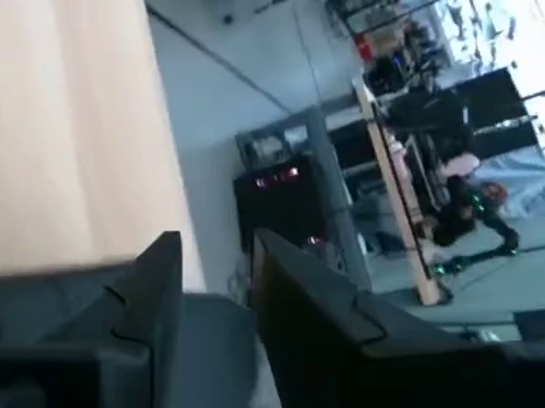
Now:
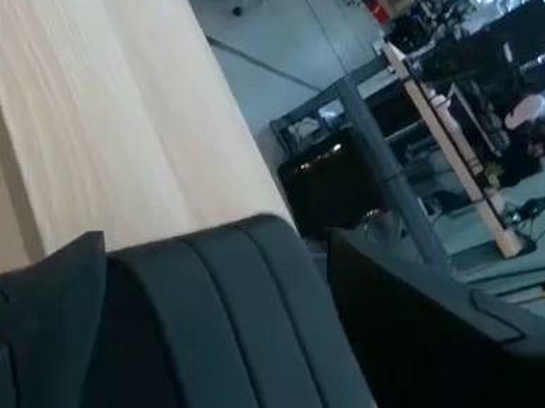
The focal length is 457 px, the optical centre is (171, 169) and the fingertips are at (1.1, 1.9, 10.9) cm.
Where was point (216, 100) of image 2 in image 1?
[151, 130]
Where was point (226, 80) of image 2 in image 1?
[166, 107]
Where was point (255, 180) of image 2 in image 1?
[170, 210]
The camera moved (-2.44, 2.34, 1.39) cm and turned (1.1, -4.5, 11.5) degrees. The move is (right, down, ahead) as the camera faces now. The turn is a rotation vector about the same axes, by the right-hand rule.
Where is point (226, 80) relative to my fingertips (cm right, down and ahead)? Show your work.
Same point in image 1: (166, 107)
Lens distortion: small
With the camera's turn undone = (166, 107) rotated by (-1.1, 4.5, -11.5) degrees = (190, 114)
Disparity in x = 190 − 226 = -36 px
Pixels from centre = 190 − 171 = 19 px
Depth = (focal length × move right − pixels from centre × move ahead) ÷ disparity = (457 × (-2.44) − 19 × 1.39) ÷ (-36) = (-1115.08 − 26.41) ÷ (-36) = -1141.49 ÷ (-36) = 31.7 cm
Right of the camera = (x − centre x) × depth ÷ focal length = (226 − 171) × 31.7 ÷ 457 = 3.8 cm
Down from the camera = (y − centre y) × depth ÷ focal length = (80 − 169) × 31.7 ÷ 457 = -6.2 cm
Offset = (right, down, depth) − fingertips = (3.8, -6.2, 31.7) − (1.1, 1.9, 10.9) = (2.7, -8.1, 20.8) cm
Between the fingers? no
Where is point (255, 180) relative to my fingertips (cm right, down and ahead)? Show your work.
Same point in image 1: (170, 210)
Lens distortion: small
With the camera's turn undone = (170, 210) rotated by (-1.1, 4.5, -11.5) degrees = (215, 215)
Disparity in x = 215 − 255 = -40 px
Pixels from centre = 215 − 171 = 44 px
Depth = (focal length × move right − pixels from centre × move ahead) ÷ disparity = (457 × (-2.44) − 44 × 1.39) ÷ (-40) = (-1115.08 − 61.16) ÷ (-40) = -1176.24 ÷ (-40) = 29.4 cm
Right of the camera = (x − centre x) × depth ÷ focal length = (255 − 171) × 29.4 ÷ 457 = 5.4 cm
Down from the camera = (y − centre y) × depth ÷ focal length = (180 − 169) × 29.4 ÷ 457 = 0.7 cm
Offset = (right, down, depth) − fingertips = (5.4, 0.7, 29.4) − (1.1, 1.9, 10.9) = (4.3, -1.2, 18.5) cm
Between the fingers? no
